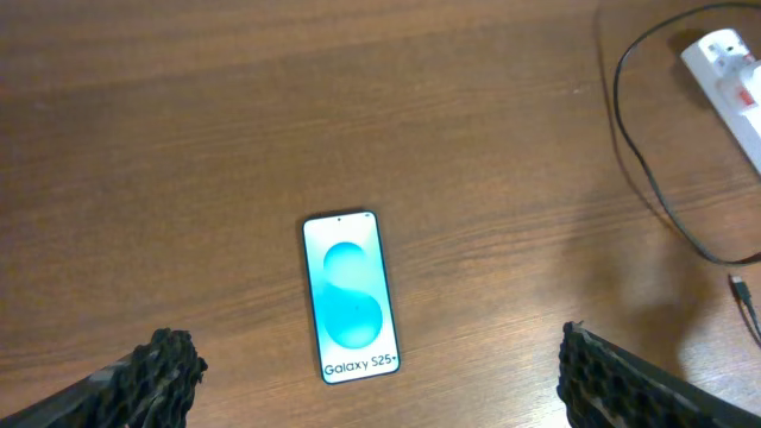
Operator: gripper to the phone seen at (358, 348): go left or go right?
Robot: left
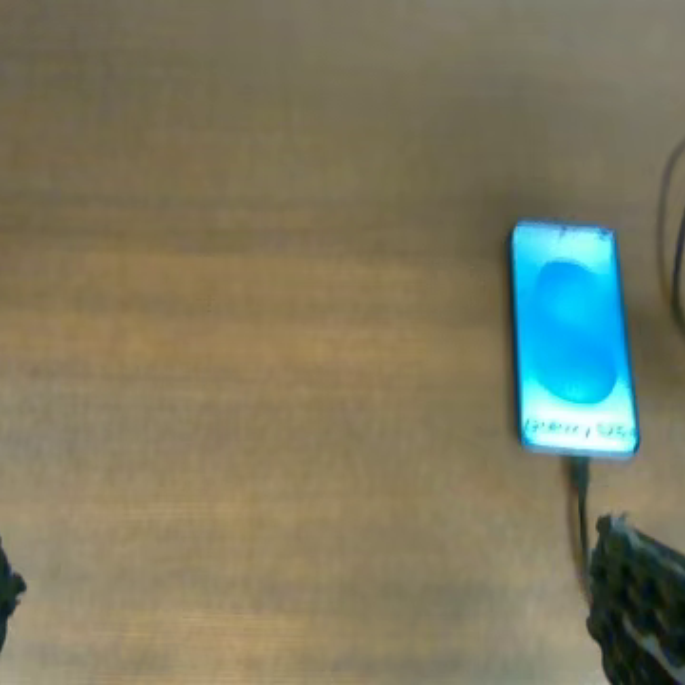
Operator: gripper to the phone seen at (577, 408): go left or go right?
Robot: right
